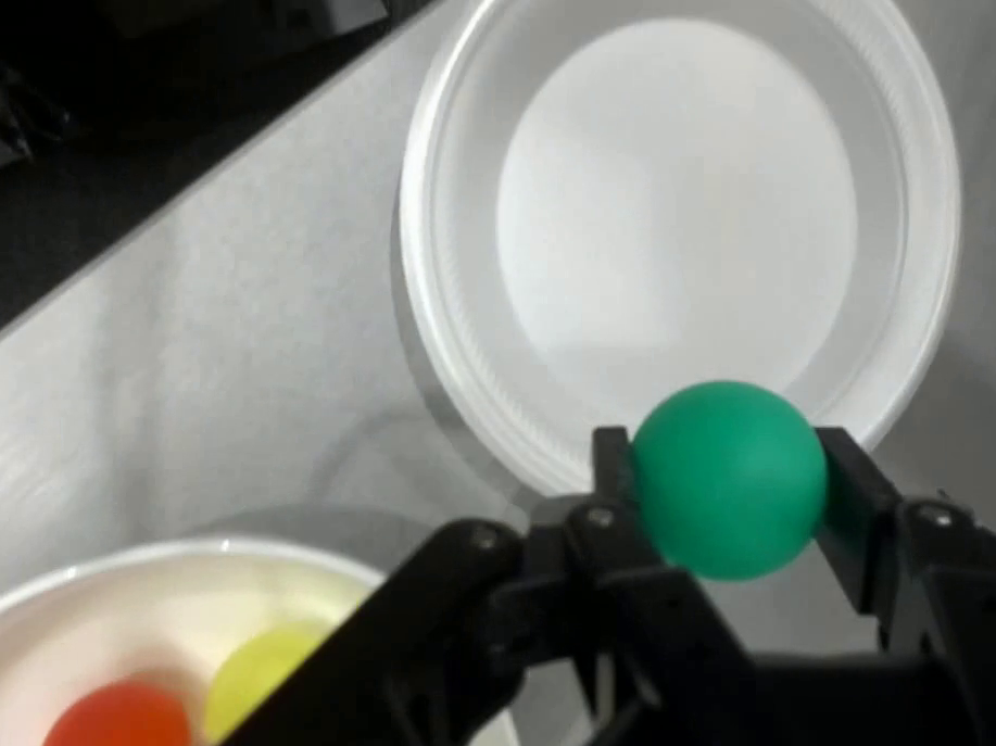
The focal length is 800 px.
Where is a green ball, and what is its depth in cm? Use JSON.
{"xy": [726, 445], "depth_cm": 14.3}
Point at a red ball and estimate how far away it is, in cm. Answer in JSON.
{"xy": [123, 728], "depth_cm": 23.4}
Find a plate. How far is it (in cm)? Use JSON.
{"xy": [682, 176], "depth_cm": 30.8}
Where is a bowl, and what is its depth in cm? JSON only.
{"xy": [147, 614], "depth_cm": 24.6}
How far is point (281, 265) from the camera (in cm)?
26.8
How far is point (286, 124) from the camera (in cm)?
26.5
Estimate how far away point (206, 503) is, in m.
0.268
